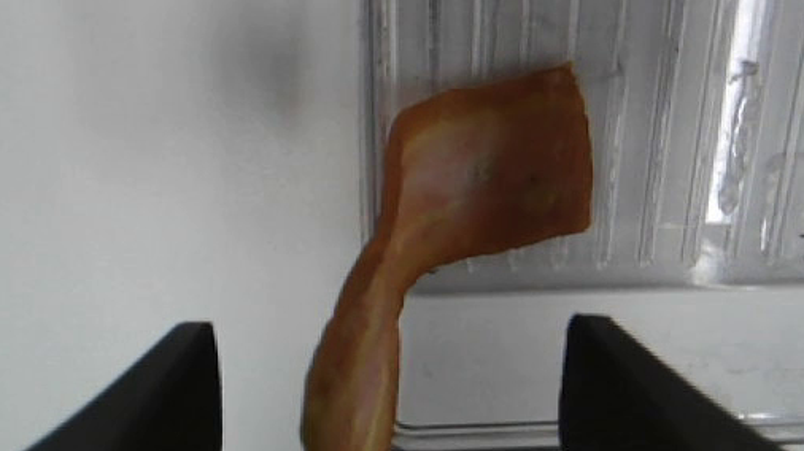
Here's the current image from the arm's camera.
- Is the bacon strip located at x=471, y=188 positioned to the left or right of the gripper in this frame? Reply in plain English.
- To grasp the bacon strip located at x=471, y=188, the jaws have to slide right.
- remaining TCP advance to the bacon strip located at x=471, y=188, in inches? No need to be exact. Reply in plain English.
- The forward offset of the bacon strip located at x=471, y=188 from the gripper's fingertips along the approach axis is 3 inches.
